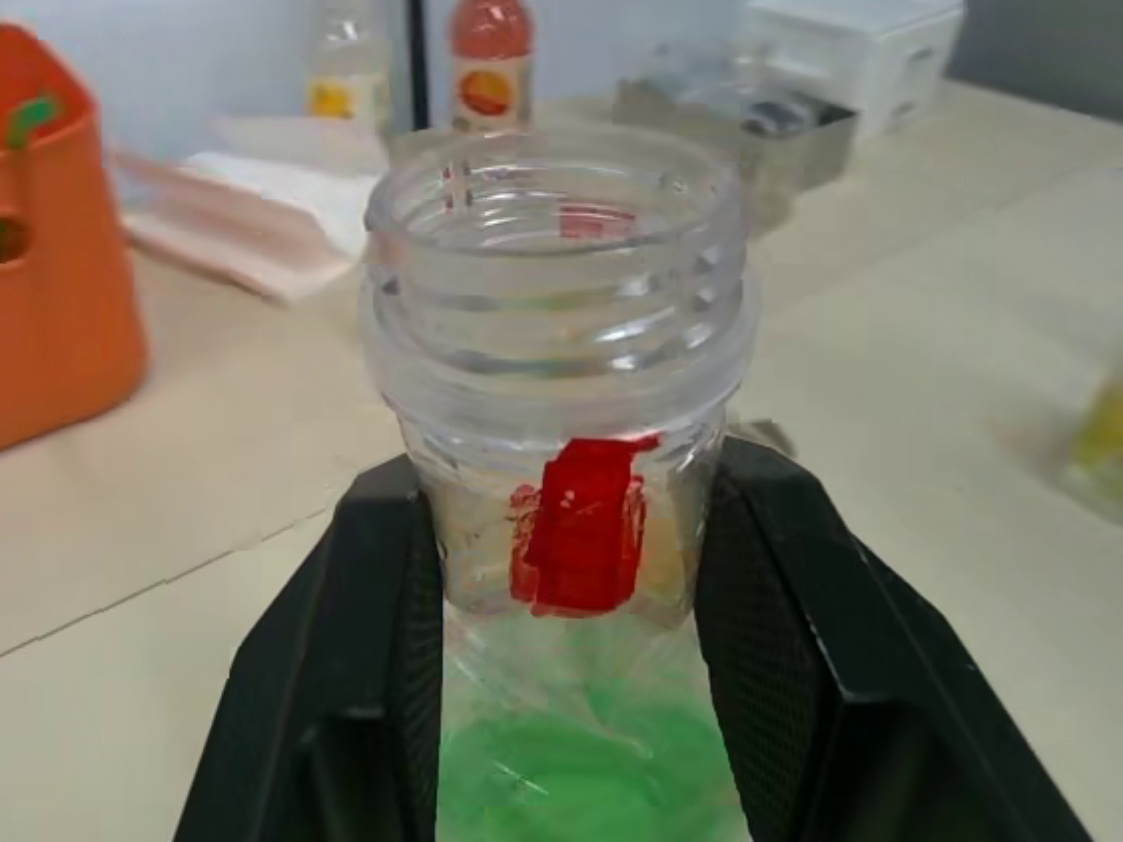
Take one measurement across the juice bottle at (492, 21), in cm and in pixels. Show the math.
Real size ≈ 5.4 cm
Edge pixels: (453, 21), (531, 21)
Apparent size = 531 - 453 = 78 px
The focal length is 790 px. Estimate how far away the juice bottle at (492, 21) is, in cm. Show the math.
Distance = focal length * real size / apparent size = 790 * 5.4 / 78 = 54.7 cm
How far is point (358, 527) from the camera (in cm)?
7.4
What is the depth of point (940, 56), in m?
0.704
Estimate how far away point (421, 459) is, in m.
0.078
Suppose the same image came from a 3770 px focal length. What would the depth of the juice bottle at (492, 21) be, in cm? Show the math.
Distance = focal length * real size / apparent size = 3770 * 5.4 / 78 = 261.0 cm
